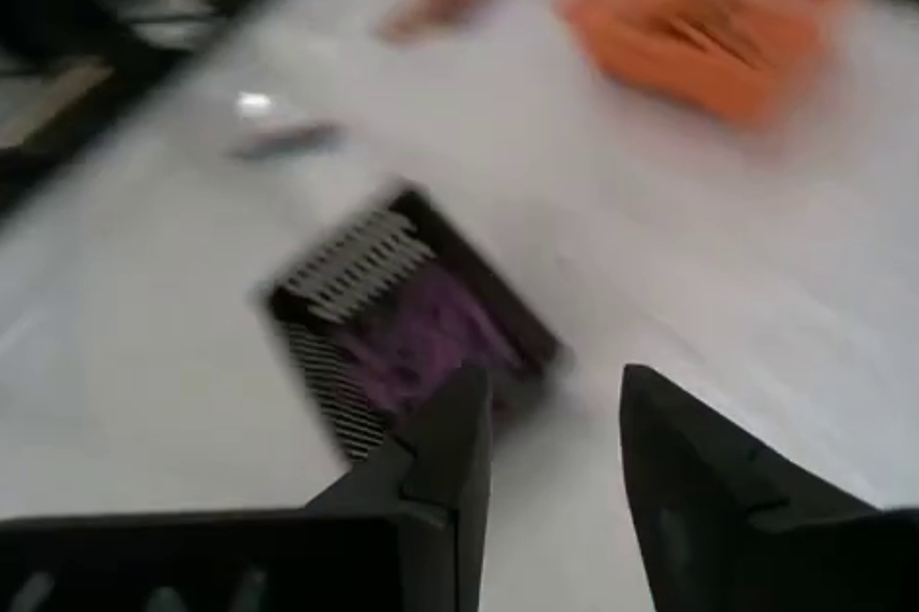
Exercise: find the lateral displacement from the fingertips to the black basket at pixel (395,309). Use millimeters. Answer: 73 mm left.
Please report the distance between the lens and the black basket at pixel (395,309). Use millimeters. Answer: About 386 mm.
